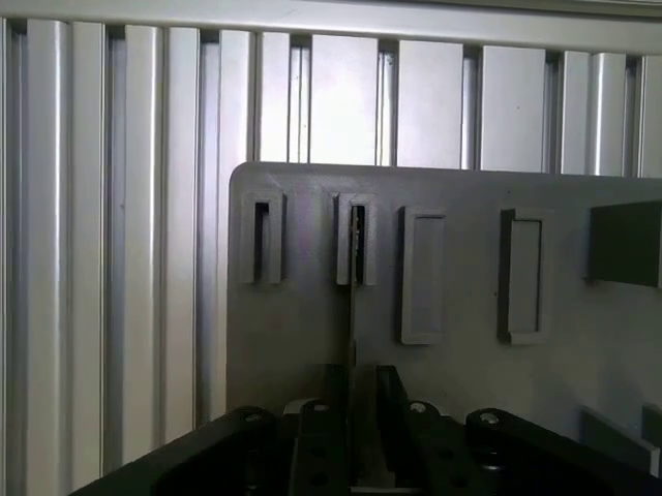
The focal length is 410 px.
Input: please estimate depth for the gray fixture at (465, 383)
(Unit: m) A rough figure will do. Digits only.
Output: 0.18
Input: Guess how far the surface at (468, 223) is from the lens. (Unit: m) A rough figure will do. Digits only.
Output: 0.18
Input: Let me know the depth of the surface at (643, 404). (Unit: m) A rough figure will do. Digits only.
Output: 0.19
Input: Could you tell me how far apart the gray fixture at (465, 383) and the surface at (386, 93) really are, in m? A rough figure will do. Digits only.
Output: 0.14
Input: I want to know how far the surface at (539, 322) is from the camera. (Unit: m) A rough figure will do. Digits only.
Output: 0.17
Input: How far is the surface at (209, 358) from the surface at (643, 404), in m? A rough figure will do. Digits only.
Output: 0.20
Input: How far does the camera sit from the surface at (428, 37), in m? A rough figure will do. Digits only.
Output: 0.18
